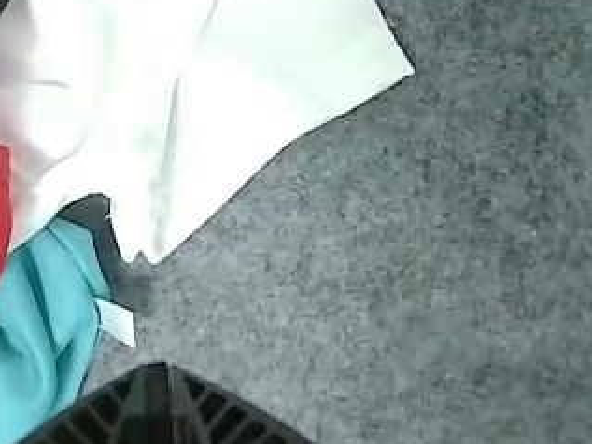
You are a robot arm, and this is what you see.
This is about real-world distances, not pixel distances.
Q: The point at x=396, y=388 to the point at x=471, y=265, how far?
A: It comes to 3.9 cm.
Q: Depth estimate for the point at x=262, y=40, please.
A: Estimated at 21.7 cm.
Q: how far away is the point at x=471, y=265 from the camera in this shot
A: Approximately 22.8 cm.
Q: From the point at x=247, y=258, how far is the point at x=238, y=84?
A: They're about 4.6 cm apart.
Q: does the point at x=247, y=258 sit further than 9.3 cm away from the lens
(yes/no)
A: yes
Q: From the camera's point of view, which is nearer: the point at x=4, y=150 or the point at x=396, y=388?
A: Should be the point at x=4, y=150.
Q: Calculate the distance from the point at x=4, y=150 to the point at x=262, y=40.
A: roughly 7.0 cm
